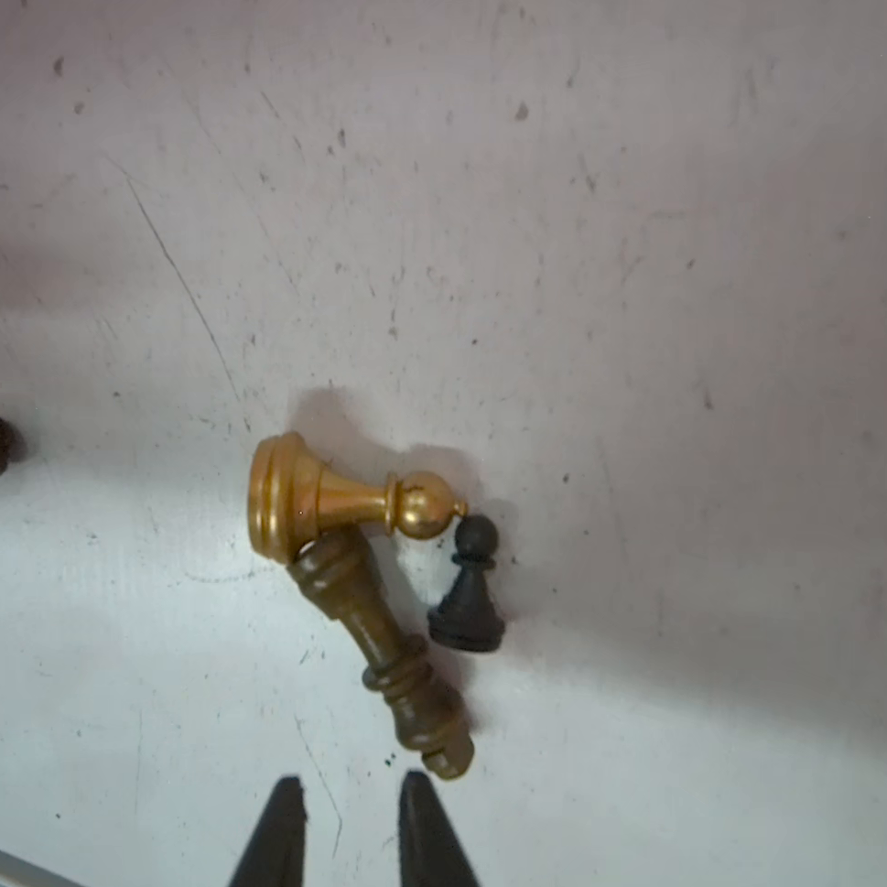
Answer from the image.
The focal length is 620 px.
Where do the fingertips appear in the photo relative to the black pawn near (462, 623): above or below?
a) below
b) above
a
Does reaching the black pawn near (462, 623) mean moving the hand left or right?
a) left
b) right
b
